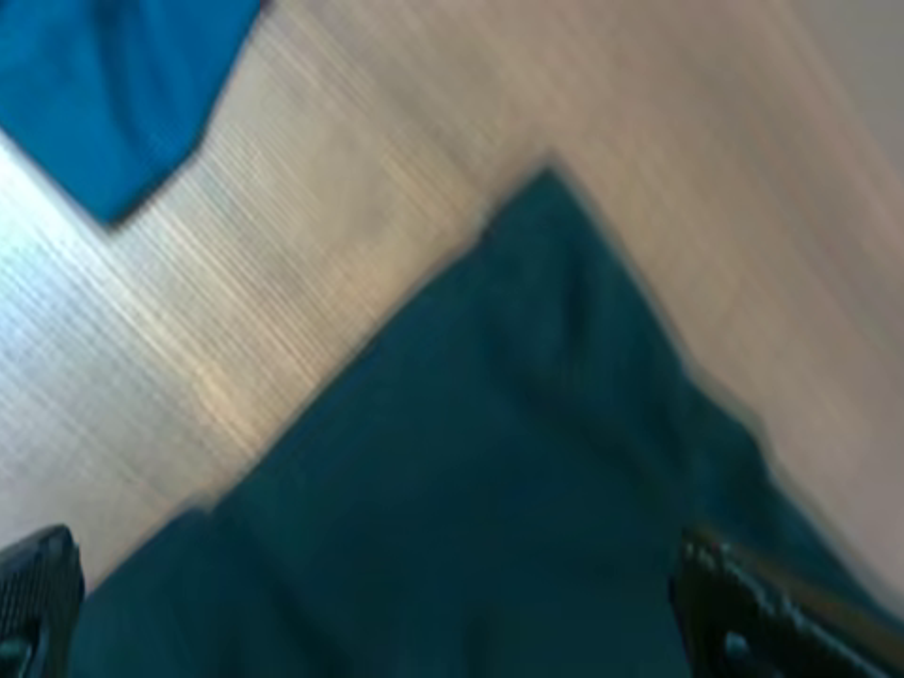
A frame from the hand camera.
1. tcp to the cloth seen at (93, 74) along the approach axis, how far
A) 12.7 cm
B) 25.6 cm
A
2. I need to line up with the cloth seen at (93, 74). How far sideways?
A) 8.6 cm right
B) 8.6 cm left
B
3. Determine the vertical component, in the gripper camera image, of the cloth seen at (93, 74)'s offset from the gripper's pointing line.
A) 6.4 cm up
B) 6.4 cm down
A
